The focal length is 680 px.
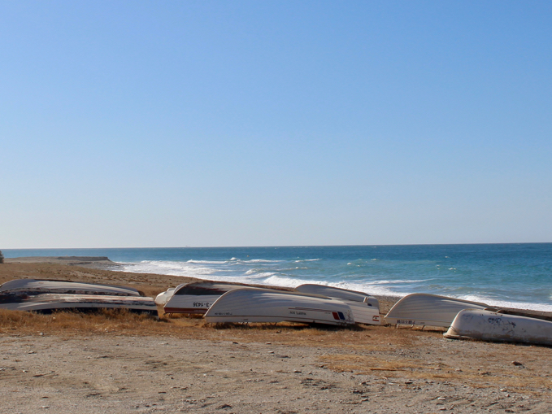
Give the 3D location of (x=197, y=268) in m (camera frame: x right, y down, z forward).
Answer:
(-8.71, 6.88, 75.47)

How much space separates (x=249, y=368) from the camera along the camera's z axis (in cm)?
877

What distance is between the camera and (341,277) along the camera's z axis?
166 ft

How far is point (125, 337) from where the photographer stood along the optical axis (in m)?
11.6

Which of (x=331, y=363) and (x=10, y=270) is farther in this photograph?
(x=10, y=270)

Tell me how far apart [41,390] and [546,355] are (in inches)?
352

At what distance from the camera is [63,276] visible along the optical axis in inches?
1273

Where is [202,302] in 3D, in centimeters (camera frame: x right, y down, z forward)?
(-177, 226, 1621)

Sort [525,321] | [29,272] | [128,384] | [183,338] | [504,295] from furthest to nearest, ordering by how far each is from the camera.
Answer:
[29,272] > [504,295] > [525,321] > [183,338] > [128,384]

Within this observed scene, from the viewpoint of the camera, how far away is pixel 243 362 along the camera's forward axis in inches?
364

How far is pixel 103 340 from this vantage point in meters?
11.1

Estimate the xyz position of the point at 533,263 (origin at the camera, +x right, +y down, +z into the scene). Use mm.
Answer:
(27992, 6108, 77443)

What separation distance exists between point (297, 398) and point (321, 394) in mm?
305

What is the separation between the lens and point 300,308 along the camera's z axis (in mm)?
14549

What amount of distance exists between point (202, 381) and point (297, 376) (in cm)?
117

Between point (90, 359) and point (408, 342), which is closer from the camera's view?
point (90, 359)

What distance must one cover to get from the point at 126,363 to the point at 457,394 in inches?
161

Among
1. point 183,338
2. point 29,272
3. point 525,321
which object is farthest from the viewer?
point 29,272

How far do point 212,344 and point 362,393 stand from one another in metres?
4.26

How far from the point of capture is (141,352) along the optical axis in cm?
988

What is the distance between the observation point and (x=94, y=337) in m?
11.5

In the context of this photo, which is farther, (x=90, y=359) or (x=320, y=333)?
(x=320, y=333)

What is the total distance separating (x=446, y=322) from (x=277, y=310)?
12.9 feet
